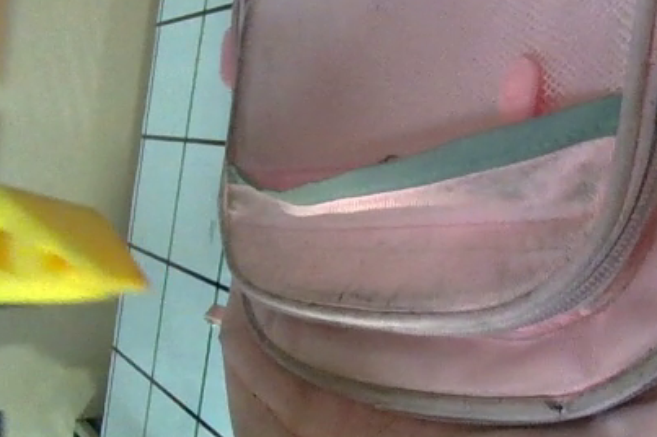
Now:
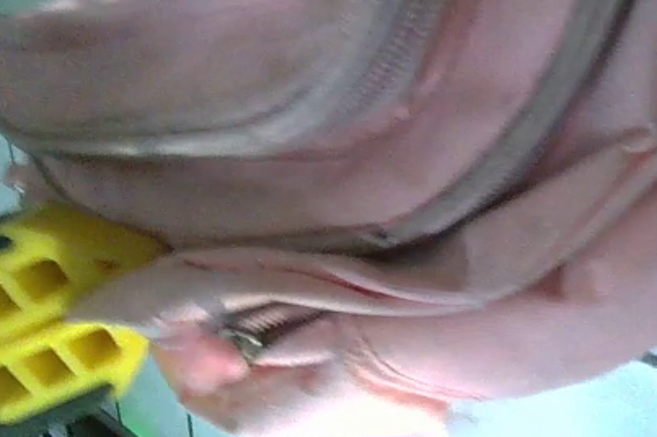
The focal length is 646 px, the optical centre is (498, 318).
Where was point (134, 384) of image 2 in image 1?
out of view
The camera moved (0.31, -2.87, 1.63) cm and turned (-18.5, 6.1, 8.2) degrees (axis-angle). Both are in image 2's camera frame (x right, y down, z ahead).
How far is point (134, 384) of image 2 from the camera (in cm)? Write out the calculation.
Same point in image 1: out of view, so can't triangulate
Depth ~ 43.7 cm
